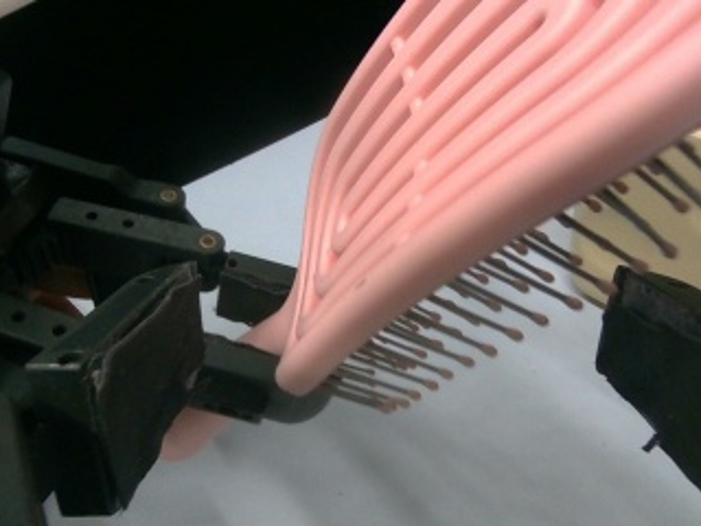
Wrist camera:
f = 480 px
Let me know the depth of point 53,218. Measure in centimeters. Answer in JSON.
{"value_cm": 11.8}
Let me know the depth of point 215,467. Measure in centimeters. Answer in JSON.
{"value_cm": 23.2}
Let me know the depth of point 211,207. Measure in centimeters. Answer in JSON.
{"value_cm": 42.7}
Let me know the depth of point 99,419. Measure in centimeters. Answer in JSON.
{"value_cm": 7.1}
Let me know the depth of point 246,358. Measure in centimeters. Answer in JSON.
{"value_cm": 10.2}
Let me know the depth of point 132,286. Measure in centimeters. Answer in JSON.
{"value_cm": 9.1}
Find the distance between point 211,207 and point 215,467. Measure in centimeters. Answer in JSON.
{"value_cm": 25.3}
Quick one: depth of point 483,456 (centimeters)? Answer in JSON.
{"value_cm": 21.0}
